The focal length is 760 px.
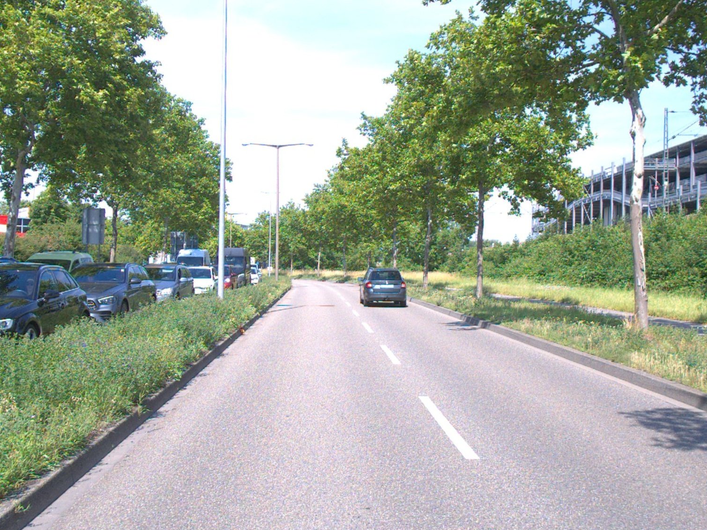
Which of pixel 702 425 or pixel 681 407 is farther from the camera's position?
pixel 681 407

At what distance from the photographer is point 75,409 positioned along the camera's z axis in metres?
6.61

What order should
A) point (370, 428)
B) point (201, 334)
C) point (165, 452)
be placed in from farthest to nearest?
point (201, 334) > point (370, 428) > point (165, 452)

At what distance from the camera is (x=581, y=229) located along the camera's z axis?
56.1 m

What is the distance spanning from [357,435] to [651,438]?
2.73m

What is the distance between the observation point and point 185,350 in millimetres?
10406

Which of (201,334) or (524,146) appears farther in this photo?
(524,146)

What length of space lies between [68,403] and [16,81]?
19.1m

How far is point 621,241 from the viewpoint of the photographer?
158ft

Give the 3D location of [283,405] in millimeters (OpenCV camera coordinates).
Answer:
(-805, 1538, 8730)

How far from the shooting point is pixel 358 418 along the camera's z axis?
26.1ft

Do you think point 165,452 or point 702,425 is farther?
point 702,425

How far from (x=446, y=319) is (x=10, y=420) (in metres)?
18.6

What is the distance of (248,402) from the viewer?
8.81m

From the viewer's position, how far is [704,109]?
645 inches

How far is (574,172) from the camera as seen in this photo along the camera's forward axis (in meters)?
29.5

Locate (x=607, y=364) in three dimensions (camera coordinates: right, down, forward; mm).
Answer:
(3800, 1420, 11466)

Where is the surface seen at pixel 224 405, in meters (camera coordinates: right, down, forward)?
(-1.48, 1.53, 8.64)

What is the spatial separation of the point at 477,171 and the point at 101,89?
48.6ft

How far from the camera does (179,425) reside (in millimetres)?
7606

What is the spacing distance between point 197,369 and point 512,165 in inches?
769

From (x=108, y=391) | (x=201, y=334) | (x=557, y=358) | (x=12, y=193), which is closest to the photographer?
(x=108, y=391)

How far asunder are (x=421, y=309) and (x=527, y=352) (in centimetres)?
1472
